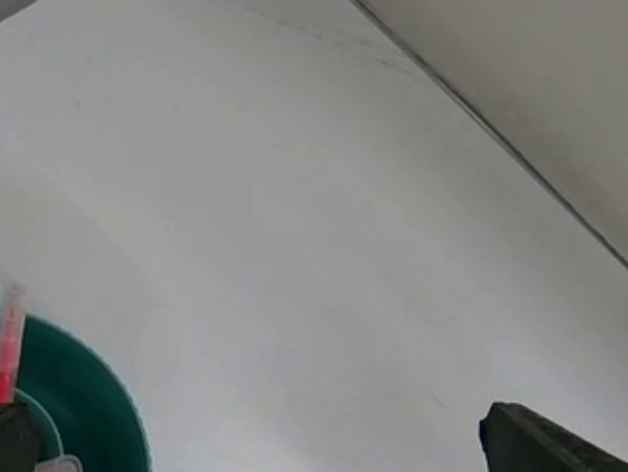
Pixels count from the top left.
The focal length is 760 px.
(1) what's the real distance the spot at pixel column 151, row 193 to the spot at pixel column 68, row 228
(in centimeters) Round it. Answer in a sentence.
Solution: It's about 6 centimeters.
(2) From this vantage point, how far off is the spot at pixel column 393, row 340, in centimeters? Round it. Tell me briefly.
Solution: Looks like 54 centimeters.
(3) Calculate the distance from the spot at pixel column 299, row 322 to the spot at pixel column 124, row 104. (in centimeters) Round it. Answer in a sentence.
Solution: It comes to 19 centimeters.
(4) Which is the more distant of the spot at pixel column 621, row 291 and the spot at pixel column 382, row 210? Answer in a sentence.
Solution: The spot at pixel column 621, row 291 is further.
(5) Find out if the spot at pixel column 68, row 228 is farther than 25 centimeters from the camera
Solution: yes
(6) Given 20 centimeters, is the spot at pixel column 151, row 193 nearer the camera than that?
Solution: no
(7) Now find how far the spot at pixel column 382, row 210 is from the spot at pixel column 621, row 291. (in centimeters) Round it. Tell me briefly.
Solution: Just about 26 centimeters.
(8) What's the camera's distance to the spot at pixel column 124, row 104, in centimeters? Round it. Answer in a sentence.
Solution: That's 53 centimeters.
